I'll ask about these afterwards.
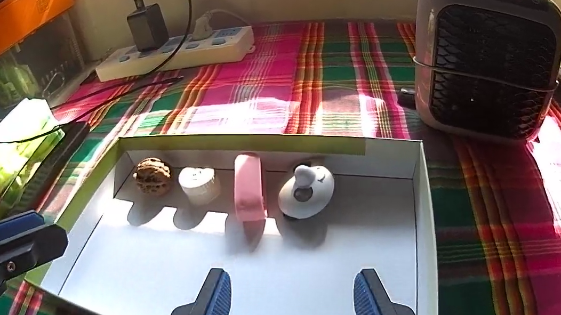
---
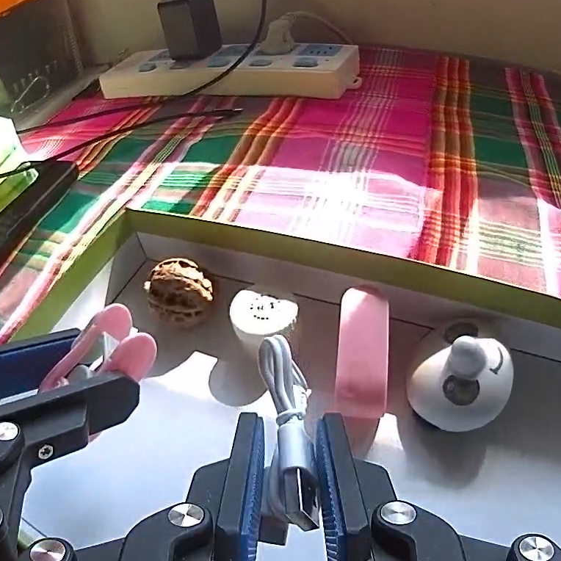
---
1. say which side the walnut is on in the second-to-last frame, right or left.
left
